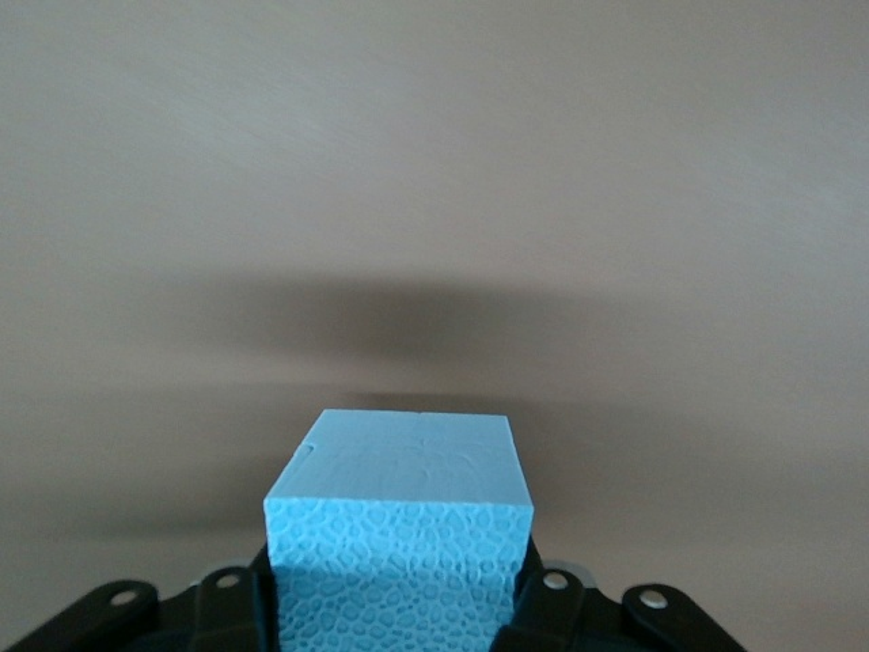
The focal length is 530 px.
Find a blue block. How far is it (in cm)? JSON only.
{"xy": [399, 512], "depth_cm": 11.9}
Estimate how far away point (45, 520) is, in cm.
21.0
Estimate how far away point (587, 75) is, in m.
0.202
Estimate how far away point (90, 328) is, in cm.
19.5
